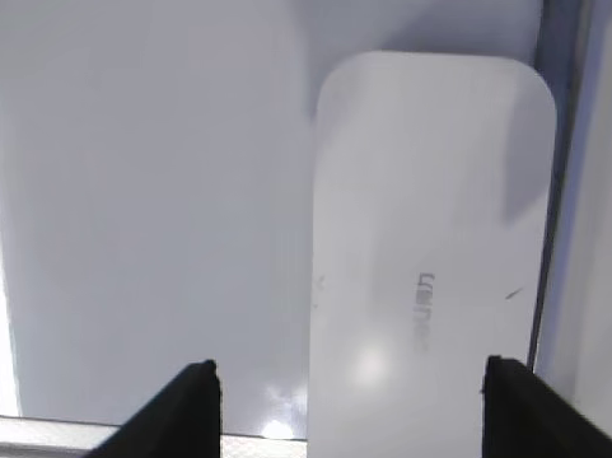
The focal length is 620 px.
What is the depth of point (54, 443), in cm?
22.2
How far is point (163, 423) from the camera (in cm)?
9.3
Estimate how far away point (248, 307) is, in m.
0.209
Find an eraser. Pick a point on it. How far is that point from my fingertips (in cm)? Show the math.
Where the fingertips would meet: pixel (348, 400), depth ~ 12.1 cm
Eraser: pixel (428, 269), depth ~ 16.8 cm
Forward = object depth - fingertip depth = 16.8 - 12.1 = 4.7 cm
Right of the fingertips ~ 2.1 cm
Down from the fingertips ~ -2.6 cm
Distance = sqrt(forward**2 + right**2 + down**2) = sqrt(4.7**2 + 2.1**2 + (-2.6)**2) = 5.8 cm
